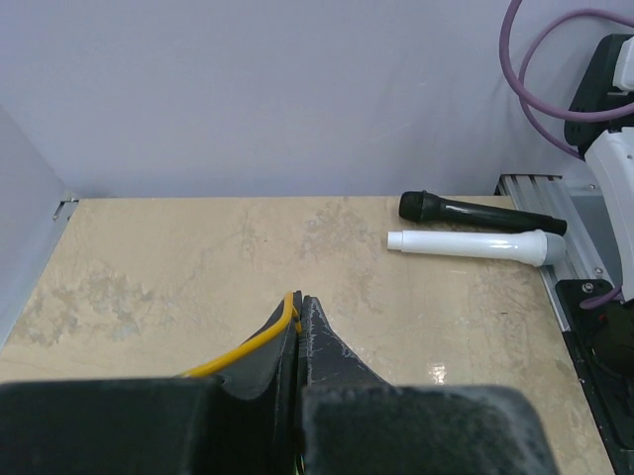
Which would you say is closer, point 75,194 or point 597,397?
point 597,397

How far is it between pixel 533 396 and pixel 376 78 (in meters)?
0.427

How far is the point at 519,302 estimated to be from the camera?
1.653ft

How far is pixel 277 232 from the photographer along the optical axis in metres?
0.582

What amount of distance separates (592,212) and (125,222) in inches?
28.39

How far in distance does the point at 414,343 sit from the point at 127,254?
0.423 meters

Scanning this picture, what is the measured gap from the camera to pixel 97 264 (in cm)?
55.4

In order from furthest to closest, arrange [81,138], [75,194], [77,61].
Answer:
[75,194] > [81,138] > [77,61]

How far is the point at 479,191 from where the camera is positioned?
2.156 feet

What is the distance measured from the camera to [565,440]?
406 millimetres

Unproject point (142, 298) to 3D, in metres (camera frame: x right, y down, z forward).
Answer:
(-0.245, 0.078, 0.519)

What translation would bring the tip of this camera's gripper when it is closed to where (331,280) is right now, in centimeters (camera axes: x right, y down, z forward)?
(1.9, 3.0, 38.1)

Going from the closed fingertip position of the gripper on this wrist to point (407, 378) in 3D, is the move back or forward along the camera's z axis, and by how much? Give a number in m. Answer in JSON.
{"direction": "forward", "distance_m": 0.301}

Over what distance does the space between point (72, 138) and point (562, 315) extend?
0.732m

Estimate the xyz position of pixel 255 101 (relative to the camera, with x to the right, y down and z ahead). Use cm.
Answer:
(-9.3, -19.0, 52.6)

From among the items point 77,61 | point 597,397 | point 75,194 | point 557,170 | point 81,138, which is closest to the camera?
point 597,397

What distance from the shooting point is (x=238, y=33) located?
0.454m

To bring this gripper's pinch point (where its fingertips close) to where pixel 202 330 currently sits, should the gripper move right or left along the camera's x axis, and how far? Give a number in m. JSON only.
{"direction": "left", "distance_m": 0.146}

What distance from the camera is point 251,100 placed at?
524mm

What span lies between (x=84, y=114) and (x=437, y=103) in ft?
1.625

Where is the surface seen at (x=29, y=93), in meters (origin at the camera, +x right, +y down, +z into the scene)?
(-0.399, -0.200, 0.518)

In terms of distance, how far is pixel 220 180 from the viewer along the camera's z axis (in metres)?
0.639

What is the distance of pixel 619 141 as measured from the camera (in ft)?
1.301

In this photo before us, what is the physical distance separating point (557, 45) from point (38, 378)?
0.742 metres

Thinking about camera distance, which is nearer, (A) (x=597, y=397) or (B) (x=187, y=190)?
(A) (x=597, y=397)

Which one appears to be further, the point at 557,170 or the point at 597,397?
the point at 557,170

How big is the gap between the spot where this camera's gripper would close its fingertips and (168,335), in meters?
0.398
